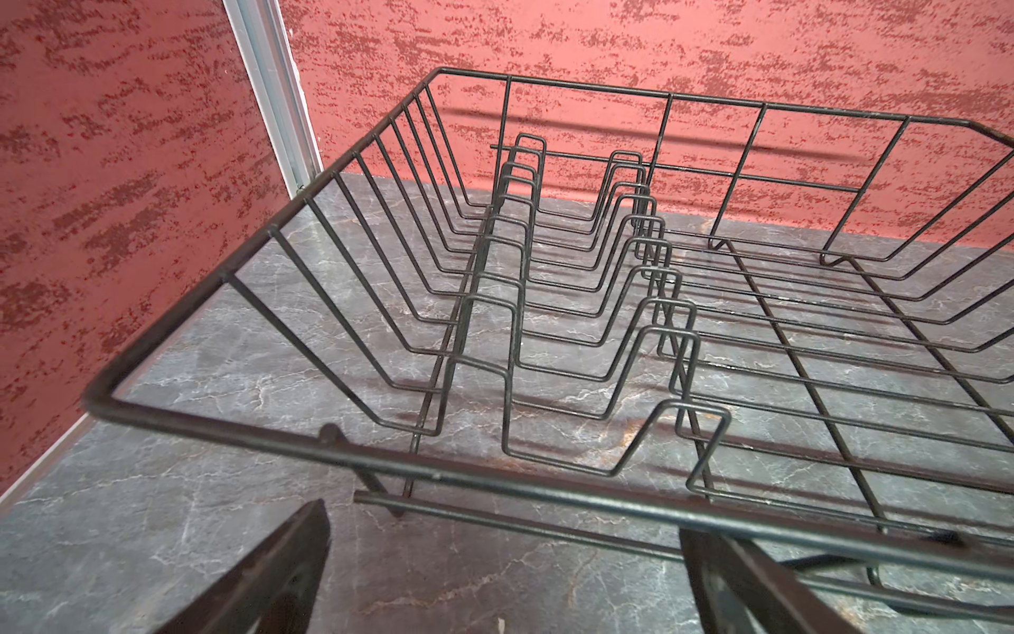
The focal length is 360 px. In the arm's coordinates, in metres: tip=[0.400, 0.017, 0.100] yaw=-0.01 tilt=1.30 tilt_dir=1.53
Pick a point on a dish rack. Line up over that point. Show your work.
Dish rack: at (794, 368)
Spot straight below the gripper: (503, 515)
Gap right in the image ≈ 0.217 m
Gap up in the image ≈ 0.126 m
Image right, in the arm's axes = (cos(yaw), sin(yaw)) = (cos(-0.01), sin(-0.01)) = (1.000, -0.010)
Image up, in the arm's axes = (-sin(yaw), cos(yaw)) = (0.010, 1.000)
Move = gap right · image right + gap up · image up = 0.217 · (1.000, -0.010) + 0.126 · (0.010, 1.000) = (0.218, 0.124) m
New position = tip + move = (0.400, 0.017) + (0.218, 0.124) = (0.618, 0.141) m
Length of the move = √(0.218² + 0.124²) = 0.251 m
Lined up to begin with (within 0.02 m)? 0.251 ≥ 0.02, so no
